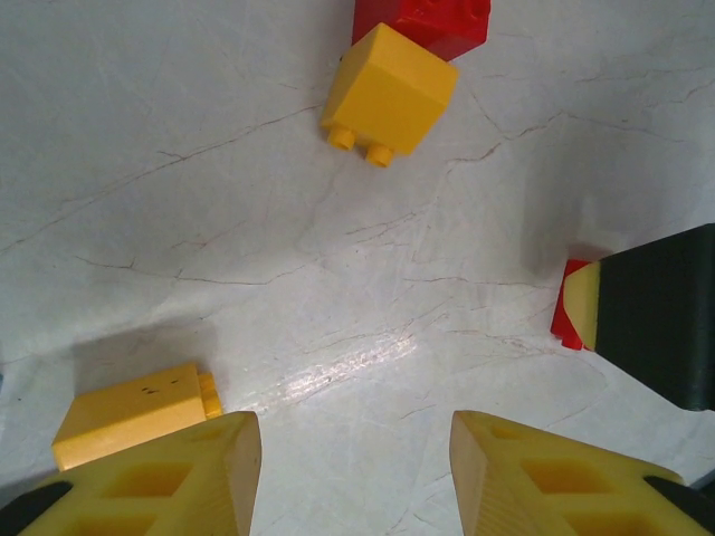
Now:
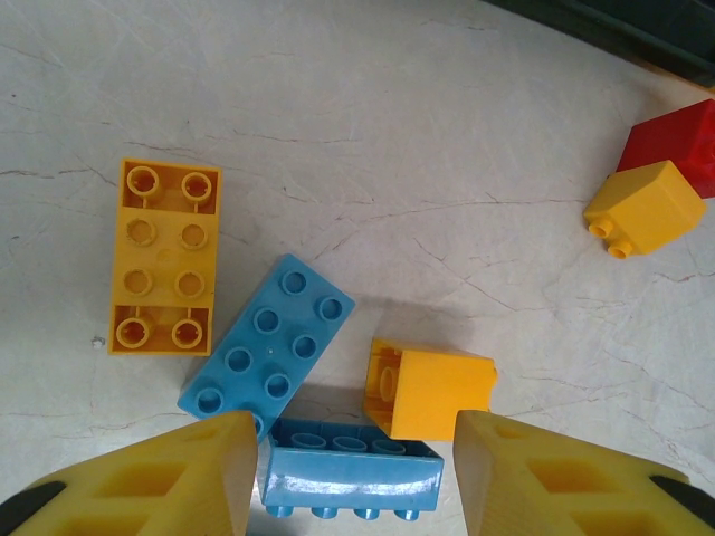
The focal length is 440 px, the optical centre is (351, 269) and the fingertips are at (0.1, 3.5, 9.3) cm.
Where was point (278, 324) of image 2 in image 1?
out of view
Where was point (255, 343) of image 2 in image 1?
out of view
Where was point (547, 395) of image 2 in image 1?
[346, 358]
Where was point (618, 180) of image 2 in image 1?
[346, 63]
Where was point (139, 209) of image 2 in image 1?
out of view
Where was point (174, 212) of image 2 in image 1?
out of view
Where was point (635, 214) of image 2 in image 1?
[367, 112]
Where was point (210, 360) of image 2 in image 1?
out of view
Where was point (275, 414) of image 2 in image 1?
out of view
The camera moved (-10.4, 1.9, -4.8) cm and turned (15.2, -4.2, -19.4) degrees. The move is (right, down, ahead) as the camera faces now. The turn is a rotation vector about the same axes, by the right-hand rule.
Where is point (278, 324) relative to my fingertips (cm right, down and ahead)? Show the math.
In image 1: out of view, so can't triangulate
Depth ≈ 14.9 cm
Right of the camera = (x - centre x) × depth / focal length = (278 - 351) × 14.9 / 440 = -2.5 cm
Down from the camera = (y - centre y) × depth / focal length = (324 - 269) × 14.9 / 440 = 1.9 cm
From the fingertips = (right, down, depth) - fingertips = (-2.5, 1.9, 14.9) - (0.1, 3.5, 9.3) = (-2.6, -1.6, 5.6) cm
Between the fingers? no
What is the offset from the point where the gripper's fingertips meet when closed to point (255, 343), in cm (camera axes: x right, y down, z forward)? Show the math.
In image 1: out of view, so can't triangulate
Depth ≈ 15.1 cm
Right of the camera = (x - centre x) × depth / focal length = (255 - 351) × 15.1 / 440 = -3.3 cm
Down from the camera = (y - centre y) × depth / focal length = (343 - 269) × 15.1 / 440 = 2.5 cm
From the fingertips = (right, down, depth) - fingertips = (-3.3, 2.5, 15.1) - (0.1, 3.5, 9.3) = (-3.4, -1.0, 5.8) cm
Between the fingers? no
